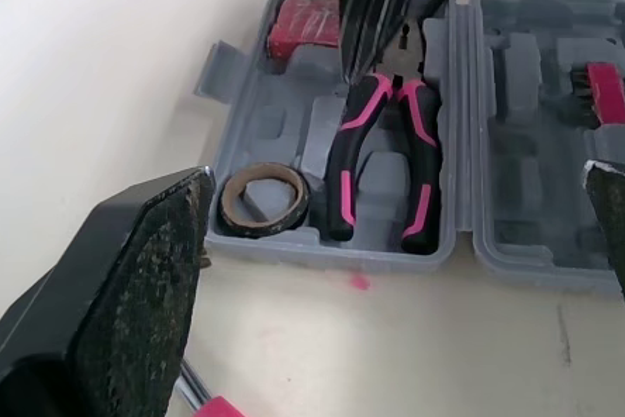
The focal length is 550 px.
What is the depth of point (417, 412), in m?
0.21
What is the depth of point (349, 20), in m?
0.28
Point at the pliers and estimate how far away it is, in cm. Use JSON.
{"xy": [396, 75], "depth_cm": 31.5}
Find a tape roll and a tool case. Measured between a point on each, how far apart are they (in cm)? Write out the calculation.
Tape roll: pixel (245, 227), depth ≈ 24.8 cm
Tool case: pixel (518, 141), depth ≈ 28.8 cm
Gap in the image plane ≈ 13.9 cm
Depth gap = 28.8 - 24.8 = 4.0 cm
Distance = sqrt(gap in the image plane^2 + depth gap^2) = sqrt(13.9^2 + 4.0^2) = 14.5 cm
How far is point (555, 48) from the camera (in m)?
0.33
